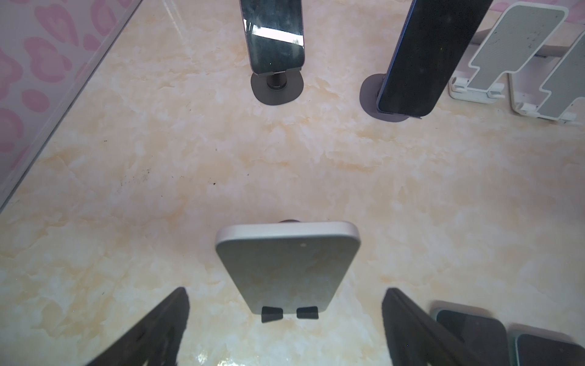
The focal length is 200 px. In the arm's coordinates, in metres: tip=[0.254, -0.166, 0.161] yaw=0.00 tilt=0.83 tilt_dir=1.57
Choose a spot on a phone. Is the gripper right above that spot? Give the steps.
Phone: at (286, 269)
Where the gripper would land: (282, 290)
Offset right in the image ≈ 0.002 m
Offset up in the image ≈ 0.013 m
Image right, in the arm's axes = (cos(yaw), sin(yaw)) = (cos(0.00), sin(0.00)) = (1.000, 0.000)
Image up, in the arm's axes = (-sin(yaw), cos(yaw)) = (0.000, 1.000)
Move = offset right × image right + offset up × image up = 0.002 × (1.000, 0.000) + 0.013 × (0.000, 1.000) = (0.002, 0.013) m
New position = tip + move = (0.254, -0.166) + (0.002, 0.013) = (0.256, -0.153) m
Distance to move = √(0.002² + 0.013²) = 0.013 m
Lined up (within 0.02 m)? 0.013 < 0.02, so yes
